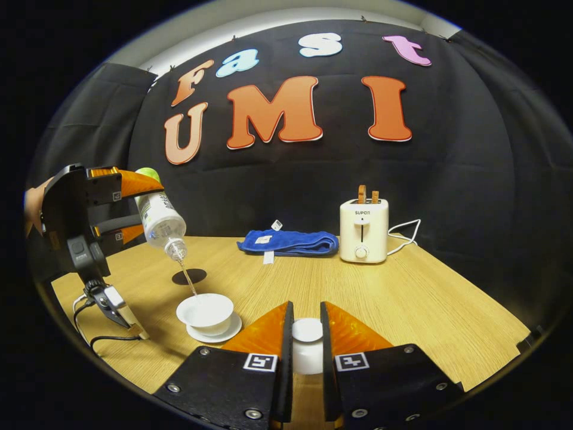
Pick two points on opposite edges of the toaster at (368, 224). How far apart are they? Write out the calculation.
Real size ≈ 11.7 cm
Edge pixels: (339, 223), (387, 225)
Size in the image = sqrt((387 - 339)^2 + (225 - 223)^2) = 48 px
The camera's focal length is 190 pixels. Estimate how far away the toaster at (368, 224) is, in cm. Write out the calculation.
Depth = focal length * real size / size in the image = 190 * 11.7 / 48 = 46.3 cm
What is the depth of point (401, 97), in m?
0.462
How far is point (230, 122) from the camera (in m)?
0.644
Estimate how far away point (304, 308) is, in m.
0.290
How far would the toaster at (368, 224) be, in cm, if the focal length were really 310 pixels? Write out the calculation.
Depth = focal length * real size / size in the image = 310 * 11.7 / 48 = 75.6 cm
